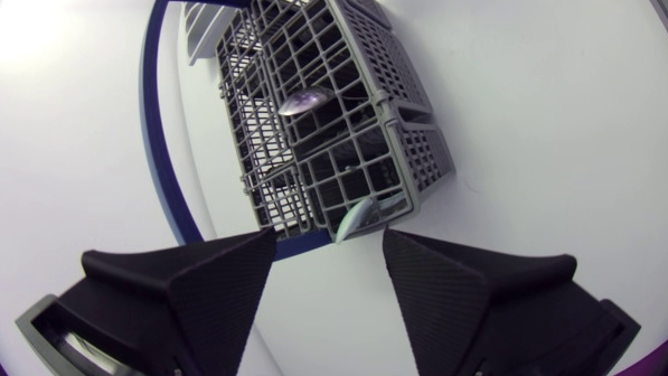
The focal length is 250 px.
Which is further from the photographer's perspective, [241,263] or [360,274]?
[360,274]

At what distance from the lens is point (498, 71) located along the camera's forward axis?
0.561ft

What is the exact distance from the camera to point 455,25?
0.18 metres

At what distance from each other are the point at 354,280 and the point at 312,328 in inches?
6.55

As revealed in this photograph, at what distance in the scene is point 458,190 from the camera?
220 mm

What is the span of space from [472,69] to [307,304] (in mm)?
408

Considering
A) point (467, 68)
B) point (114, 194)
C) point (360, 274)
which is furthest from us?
point (114, 194)

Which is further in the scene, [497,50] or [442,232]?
[442,232]

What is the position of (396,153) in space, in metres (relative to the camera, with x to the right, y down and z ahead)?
(0.034, -0.018, 0.133)

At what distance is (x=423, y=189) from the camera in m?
0.14

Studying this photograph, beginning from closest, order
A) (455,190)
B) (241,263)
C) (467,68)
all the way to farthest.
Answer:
(241,263), (467,68), (455,190)

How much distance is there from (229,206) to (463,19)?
19.98 inches

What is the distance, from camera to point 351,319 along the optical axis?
33.9 cm

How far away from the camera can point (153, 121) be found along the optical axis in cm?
9.9

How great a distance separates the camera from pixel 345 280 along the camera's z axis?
13.06 inches

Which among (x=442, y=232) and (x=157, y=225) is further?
(x=157, y=225)

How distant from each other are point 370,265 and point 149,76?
0.956 feet

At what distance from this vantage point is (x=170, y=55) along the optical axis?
0.63 m

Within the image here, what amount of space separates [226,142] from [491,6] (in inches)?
18.90

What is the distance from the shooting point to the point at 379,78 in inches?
5.89

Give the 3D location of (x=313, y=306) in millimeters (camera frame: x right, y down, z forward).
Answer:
(-32, 196, 387)

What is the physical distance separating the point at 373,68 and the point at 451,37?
11.7 centimetres

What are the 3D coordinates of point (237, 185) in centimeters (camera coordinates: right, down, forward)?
(-18.4, -0.4, 46.1)
